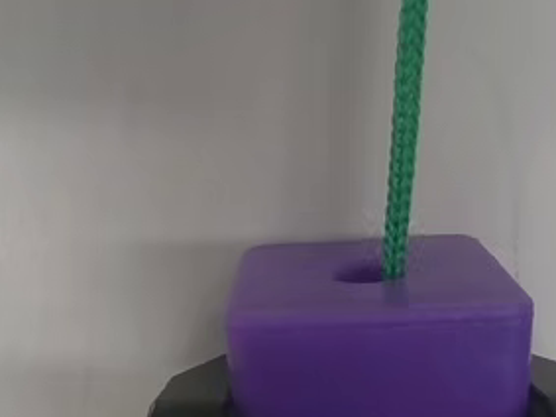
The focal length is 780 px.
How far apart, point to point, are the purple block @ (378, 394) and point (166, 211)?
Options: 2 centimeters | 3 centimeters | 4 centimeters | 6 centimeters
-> 4 centimeters
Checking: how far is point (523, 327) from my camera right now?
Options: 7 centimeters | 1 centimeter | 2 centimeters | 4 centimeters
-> 7 centimeters
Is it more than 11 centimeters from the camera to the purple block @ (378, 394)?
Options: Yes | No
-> No
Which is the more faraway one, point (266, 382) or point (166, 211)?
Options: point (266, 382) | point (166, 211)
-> point (166, 211)
